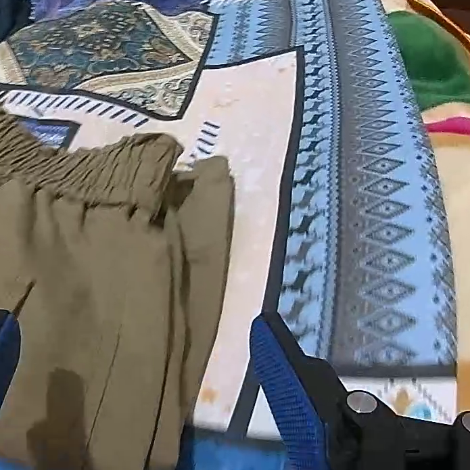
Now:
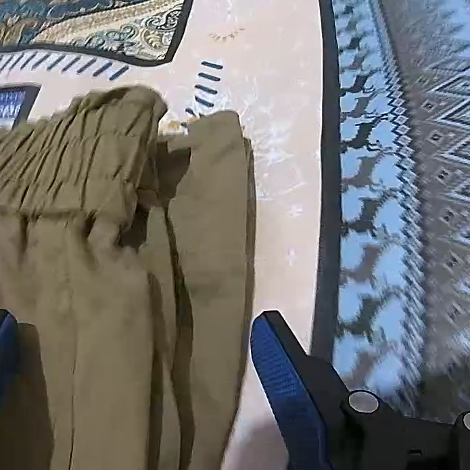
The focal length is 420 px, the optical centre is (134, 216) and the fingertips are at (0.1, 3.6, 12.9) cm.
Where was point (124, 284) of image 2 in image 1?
[153, 247]
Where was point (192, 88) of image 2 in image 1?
[195, 140]
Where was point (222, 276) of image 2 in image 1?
[210, 253]
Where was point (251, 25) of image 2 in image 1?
[244, 97]
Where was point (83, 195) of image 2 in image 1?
[130, 194]
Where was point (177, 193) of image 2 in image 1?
[184, 203]
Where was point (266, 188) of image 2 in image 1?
[241, 205]
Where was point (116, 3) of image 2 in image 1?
[142, 66]
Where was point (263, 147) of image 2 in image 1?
[242, 182]
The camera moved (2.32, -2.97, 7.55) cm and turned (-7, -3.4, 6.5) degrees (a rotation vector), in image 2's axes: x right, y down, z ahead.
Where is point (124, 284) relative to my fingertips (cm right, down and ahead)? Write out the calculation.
Same point in image 1: (153, 247)
Lens distortion: small
With the camera's turn undone = (153, 247) rotated by (7, 3.4, -6.5) degrees = (178, 192)
Disparity in y = 192 − 284 = -92 px
Pixels from centre = 192 − 216 = -24 px
Depth = (focal length × move down − pixels from centre × move ahead) ÷ disparity = (420 × (-2.97) − (-24) × 7.55) ÷ (-92) = (-1247.4 − (-181.2)) ÷ (-92) = -1066.2 ÷ (-92) = 11.6 cm
Right of the camera = (x − centre x) × depth ÷ focal length = (124 − 134) × 11.6 ÷ 420 = -0.3 cm
Down from the camera = (y − centre y) × depth ÷ focal length = (284 − 216) × 11.6 ÷ 420 = 1.9 cm
From the fingertips = (right, down, depth) − fingertips = (-0.3, 1.9, 11.6) − (0.1, 3.6, 12.9) = (-0.4, -1.7, -1.3) cm
Between the fingers? no
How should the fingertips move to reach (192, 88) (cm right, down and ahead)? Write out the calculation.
Same point in image 1: (195, 140)
Lens distortion: too large to triangulate
Depth ≈ 21.2 cm
Right of the camera ≈ 3.0 cm
Down from the camera ≈ -6.8 cm
From the fingertips = (right, down, depth) − fingertips = (3.0, -6.8, 21.2) − (0.1, 3.6, 12.9) = (2.9, -10.4, 8.3) cm
Between the fingers? no
